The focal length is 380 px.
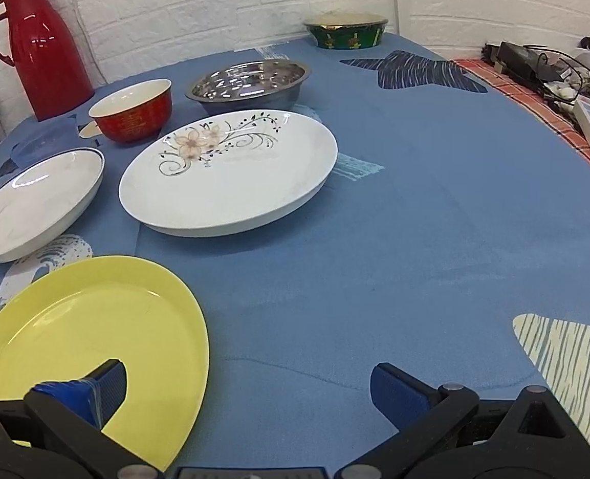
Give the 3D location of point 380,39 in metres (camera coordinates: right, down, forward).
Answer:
(0.169, -0.380, 0.644)

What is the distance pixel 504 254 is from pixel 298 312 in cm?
14.4

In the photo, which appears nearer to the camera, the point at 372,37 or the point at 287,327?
the point at 287,327

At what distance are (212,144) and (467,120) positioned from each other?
27.1 centimetres

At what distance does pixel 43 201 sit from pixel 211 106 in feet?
0.668

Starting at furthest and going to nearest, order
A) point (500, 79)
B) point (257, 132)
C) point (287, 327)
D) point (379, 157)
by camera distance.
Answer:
point (500, 79) > point (257, 132) > point (379, 157) > point (287, 327)

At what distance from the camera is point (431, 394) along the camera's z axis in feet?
0.308

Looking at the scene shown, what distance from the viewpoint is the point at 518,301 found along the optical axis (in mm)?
199

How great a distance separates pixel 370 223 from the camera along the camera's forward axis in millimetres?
261

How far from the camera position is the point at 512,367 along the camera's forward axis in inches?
6.67

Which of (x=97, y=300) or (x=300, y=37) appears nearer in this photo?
(x=97, y=300)

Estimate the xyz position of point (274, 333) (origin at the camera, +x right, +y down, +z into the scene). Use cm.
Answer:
(-1.1, 5.1, 20.3)

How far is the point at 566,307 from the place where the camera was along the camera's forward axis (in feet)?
0.624

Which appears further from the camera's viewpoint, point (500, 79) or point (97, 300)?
point (500, 79)

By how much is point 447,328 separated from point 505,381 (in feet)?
0.146

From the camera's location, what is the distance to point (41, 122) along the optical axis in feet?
1.999

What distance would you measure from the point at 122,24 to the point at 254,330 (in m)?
0.739

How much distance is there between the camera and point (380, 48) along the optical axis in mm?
615

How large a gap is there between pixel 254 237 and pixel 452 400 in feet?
0.651

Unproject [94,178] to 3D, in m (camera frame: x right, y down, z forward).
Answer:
(-0.192, -0.062, 0.332)

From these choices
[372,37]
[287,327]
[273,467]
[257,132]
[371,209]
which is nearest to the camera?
[273,467]

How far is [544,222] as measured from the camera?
0.245 meters

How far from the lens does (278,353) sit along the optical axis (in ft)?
0.635
